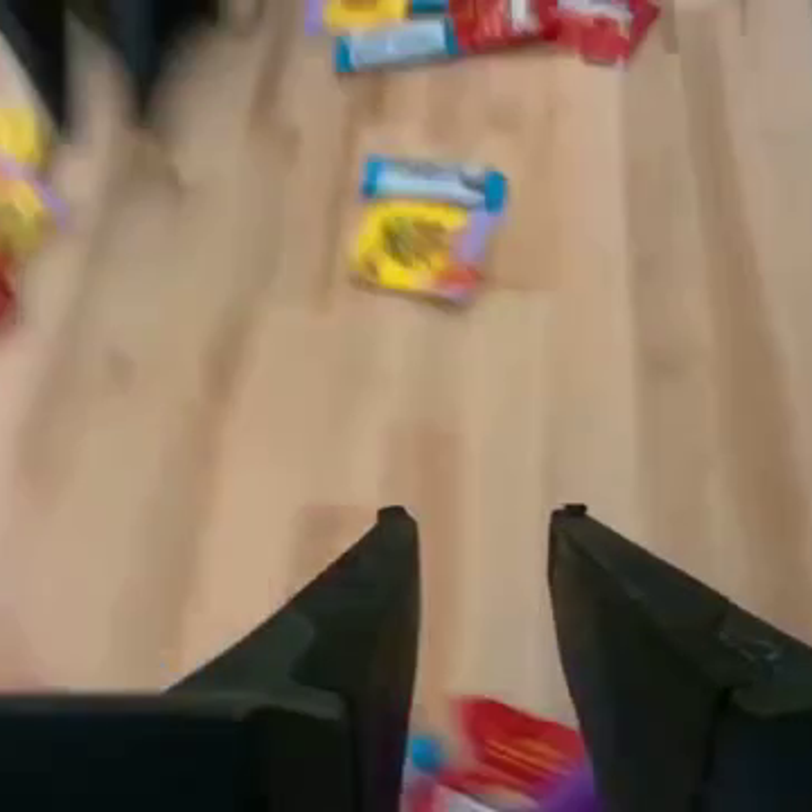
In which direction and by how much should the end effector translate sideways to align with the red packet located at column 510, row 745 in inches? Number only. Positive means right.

1.2

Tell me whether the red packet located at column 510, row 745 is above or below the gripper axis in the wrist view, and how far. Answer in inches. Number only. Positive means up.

-7.5

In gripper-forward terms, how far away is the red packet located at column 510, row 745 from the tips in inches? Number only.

6.1

